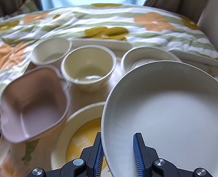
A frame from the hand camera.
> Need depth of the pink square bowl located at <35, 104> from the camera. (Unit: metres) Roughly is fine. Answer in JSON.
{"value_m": 0.28}
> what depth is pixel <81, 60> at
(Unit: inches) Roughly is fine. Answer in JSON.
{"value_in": 12}
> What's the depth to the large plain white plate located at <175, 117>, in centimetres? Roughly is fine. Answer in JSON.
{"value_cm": 14}
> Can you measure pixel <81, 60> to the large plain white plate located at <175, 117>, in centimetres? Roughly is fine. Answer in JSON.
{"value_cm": 25}
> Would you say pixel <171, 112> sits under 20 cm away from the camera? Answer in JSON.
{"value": true}
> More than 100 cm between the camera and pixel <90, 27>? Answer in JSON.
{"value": false}
